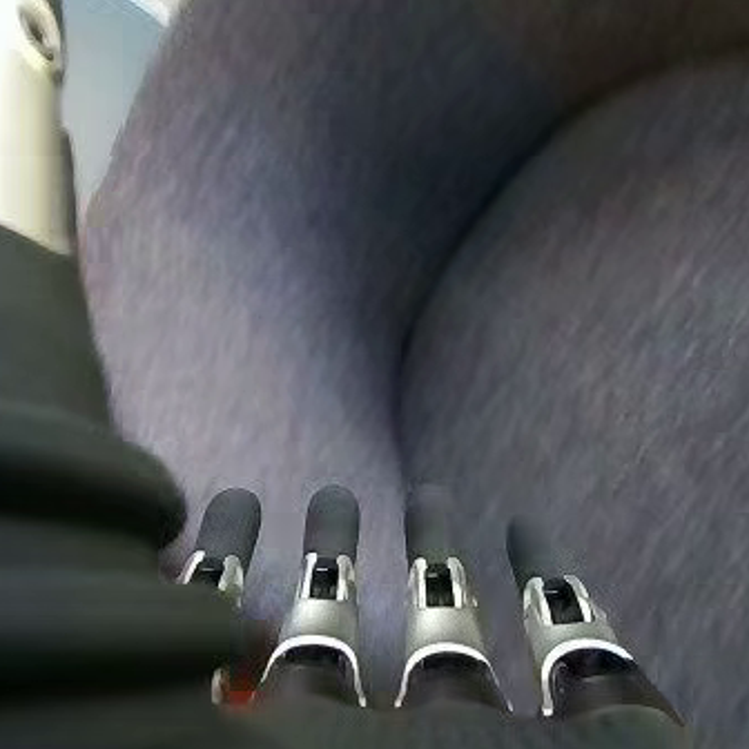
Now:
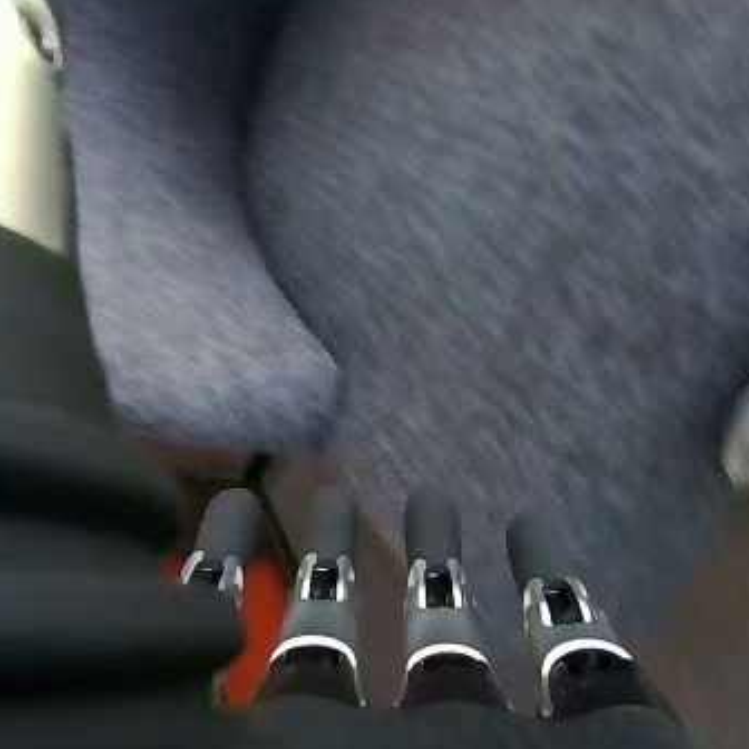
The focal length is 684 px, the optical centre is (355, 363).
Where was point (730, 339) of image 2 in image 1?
out of view
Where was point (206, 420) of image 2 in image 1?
hidden
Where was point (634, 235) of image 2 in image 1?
[732, 597]
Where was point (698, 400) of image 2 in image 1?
out of view
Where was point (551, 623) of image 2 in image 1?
on the gripper
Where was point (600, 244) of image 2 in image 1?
[700, 592]
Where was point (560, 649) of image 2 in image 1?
on the gripper
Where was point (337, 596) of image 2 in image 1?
on the gripper
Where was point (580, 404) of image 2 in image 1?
hidden
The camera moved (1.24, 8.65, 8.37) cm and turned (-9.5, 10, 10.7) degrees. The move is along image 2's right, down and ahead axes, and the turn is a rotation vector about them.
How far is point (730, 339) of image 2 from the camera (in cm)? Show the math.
In image 1: out of view, so can't triangulate
Depth ≈ 30.8 cm
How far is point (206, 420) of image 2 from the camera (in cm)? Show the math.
In image 1: hidden, so can't triangulate
Depth ≈ 44.2 cm
